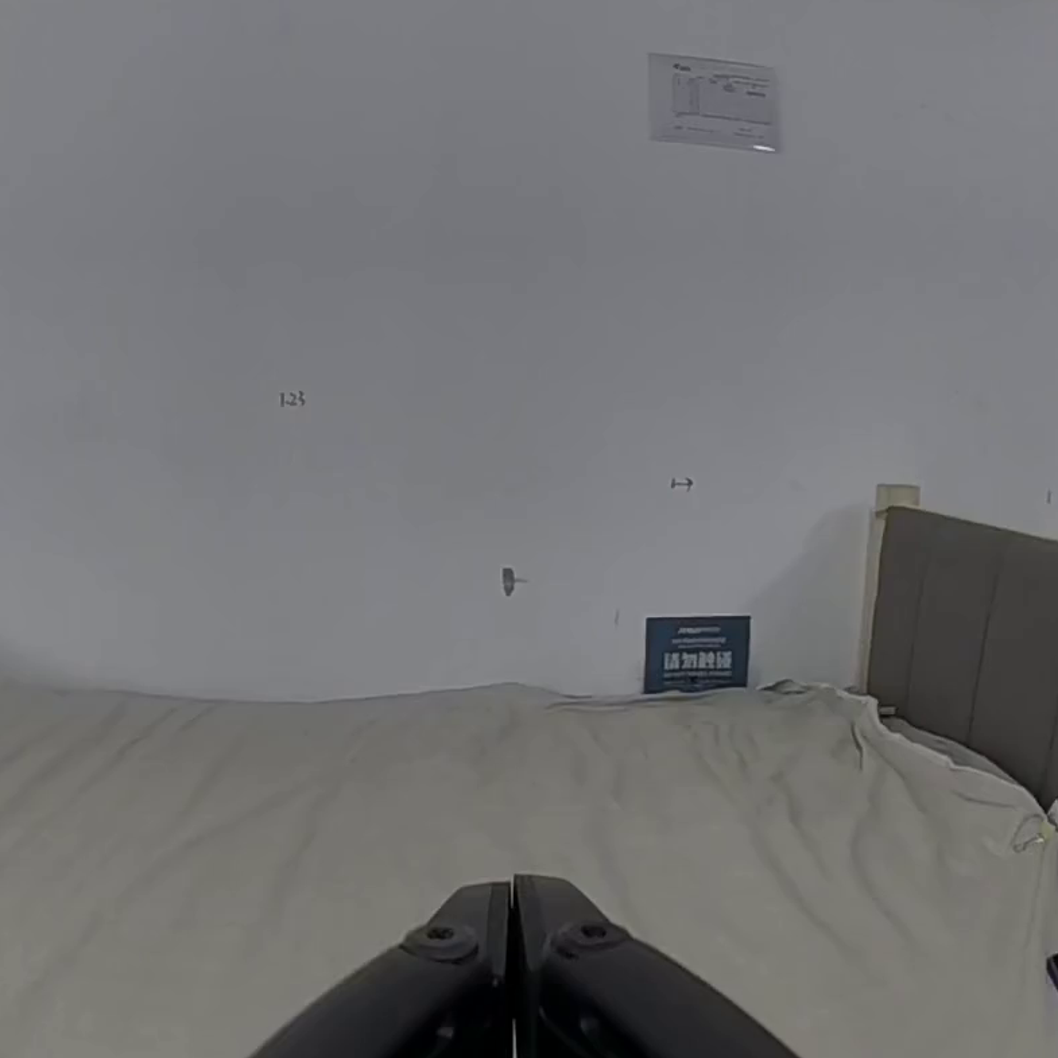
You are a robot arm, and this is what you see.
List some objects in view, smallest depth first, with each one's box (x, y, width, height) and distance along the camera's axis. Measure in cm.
- white paper sign: [648, 53, 132, 99]; 109.3 cm
- dark blue box: [643, 616, 108, 77]; 123.9 cm

